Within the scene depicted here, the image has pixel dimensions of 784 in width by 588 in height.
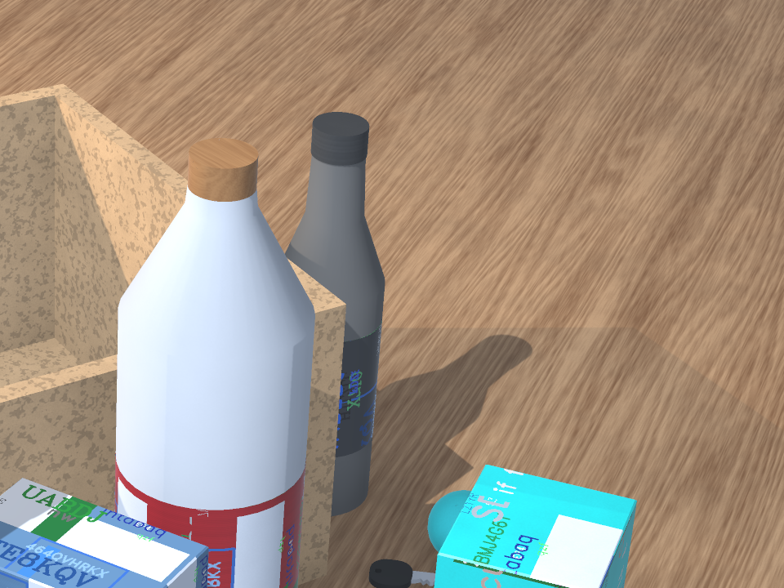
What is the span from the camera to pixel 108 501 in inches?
44.67

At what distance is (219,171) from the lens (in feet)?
3.214

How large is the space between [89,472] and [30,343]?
331 mm

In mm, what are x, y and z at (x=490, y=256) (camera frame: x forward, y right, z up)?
(1588, 68, 26)

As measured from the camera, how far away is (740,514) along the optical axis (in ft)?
4.376

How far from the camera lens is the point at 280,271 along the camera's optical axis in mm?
1009

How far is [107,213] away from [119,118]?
405 mm

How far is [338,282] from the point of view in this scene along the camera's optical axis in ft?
4.040

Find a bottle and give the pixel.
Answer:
(217, 380)

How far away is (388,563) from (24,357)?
0.297 meters

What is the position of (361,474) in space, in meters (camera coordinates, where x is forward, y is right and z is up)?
(1.303, -0.017, -0.102)

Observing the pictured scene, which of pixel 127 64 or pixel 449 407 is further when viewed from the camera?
pixel 127 64

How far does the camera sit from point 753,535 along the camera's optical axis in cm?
131.7

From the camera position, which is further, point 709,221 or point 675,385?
point 709,221

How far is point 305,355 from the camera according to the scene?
40.25 inches

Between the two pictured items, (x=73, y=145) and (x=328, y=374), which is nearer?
(x=328, y=374)

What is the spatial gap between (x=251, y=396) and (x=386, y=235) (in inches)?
23.85

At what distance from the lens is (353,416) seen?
1.275 metres
